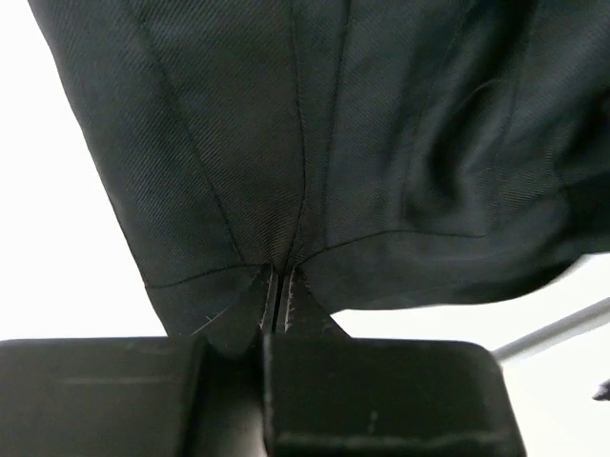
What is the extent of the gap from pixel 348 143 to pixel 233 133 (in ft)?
0.15

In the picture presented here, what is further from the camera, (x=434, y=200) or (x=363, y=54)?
(x=434, y=200)

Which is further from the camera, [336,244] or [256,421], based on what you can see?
[336,244]

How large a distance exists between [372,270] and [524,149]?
3.39 inches

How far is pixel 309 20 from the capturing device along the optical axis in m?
0.12

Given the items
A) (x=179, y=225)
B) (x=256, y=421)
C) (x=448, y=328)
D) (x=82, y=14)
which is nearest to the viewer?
(x=256, y=421)

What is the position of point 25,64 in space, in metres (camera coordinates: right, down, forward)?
(-0.091, -0.054, 0.121)

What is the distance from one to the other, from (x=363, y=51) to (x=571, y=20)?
7.4 cm

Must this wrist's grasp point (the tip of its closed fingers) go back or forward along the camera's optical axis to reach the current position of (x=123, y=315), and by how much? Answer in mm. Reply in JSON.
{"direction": "forward", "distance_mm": 35}

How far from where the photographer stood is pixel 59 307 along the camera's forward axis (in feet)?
0.57

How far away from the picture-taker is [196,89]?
12.1 centimetres

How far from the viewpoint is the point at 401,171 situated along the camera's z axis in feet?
0.52

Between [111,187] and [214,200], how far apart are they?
3.7 centimetres

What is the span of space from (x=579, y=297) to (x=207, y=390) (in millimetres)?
309

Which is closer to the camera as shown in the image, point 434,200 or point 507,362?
point 434,200

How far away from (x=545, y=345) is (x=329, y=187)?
0.824 ft

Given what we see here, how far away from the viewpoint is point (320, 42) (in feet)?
0.40

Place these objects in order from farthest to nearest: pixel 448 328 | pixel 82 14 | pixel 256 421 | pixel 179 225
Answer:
1. pixel 448 328
2. pixel 179 225
3. pixel 82 14
4. pixel 256 421

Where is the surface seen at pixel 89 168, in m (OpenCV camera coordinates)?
(-0.083, -0.023, 0.143)

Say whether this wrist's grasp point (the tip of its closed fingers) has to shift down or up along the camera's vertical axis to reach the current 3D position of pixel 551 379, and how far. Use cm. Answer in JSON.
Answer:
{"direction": "down", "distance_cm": 11.5}

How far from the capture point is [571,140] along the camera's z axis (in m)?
0.16

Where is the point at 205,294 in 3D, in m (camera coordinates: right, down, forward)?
(-0.042, 0.029, 0.163)

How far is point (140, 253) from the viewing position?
150 millimetres

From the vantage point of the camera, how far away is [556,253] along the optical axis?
194 mm

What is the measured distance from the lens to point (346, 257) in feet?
0.58

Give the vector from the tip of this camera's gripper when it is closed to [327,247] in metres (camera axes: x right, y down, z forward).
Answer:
(0.017, -0.009, 0.020)

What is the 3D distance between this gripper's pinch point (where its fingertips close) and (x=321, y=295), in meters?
0.04
